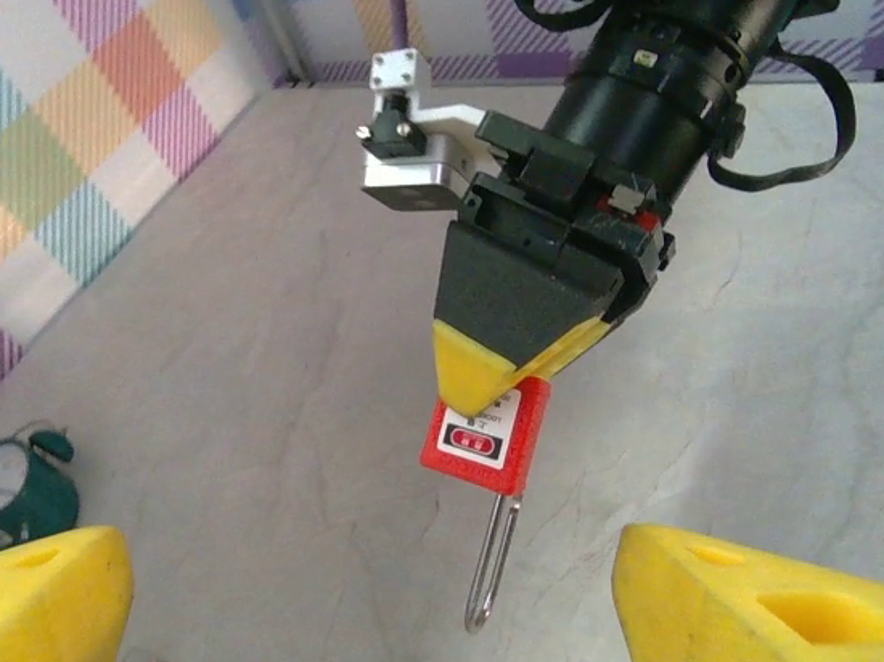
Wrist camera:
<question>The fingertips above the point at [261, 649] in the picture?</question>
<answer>Yes.</answer>
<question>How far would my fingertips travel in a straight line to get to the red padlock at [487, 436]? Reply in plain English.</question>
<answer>15.3 cm.</answer>
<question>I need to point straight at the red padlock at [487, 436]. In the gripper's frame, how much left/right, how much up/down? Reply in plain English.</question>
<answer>It's 4.6 cm to the right and 7.1 cm down.</answer>
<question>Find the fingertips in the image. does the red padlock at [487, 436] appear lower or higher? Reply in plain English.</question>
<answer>In the image, the red padlock at [487, 436] appears higher than the fingertips.</answer>
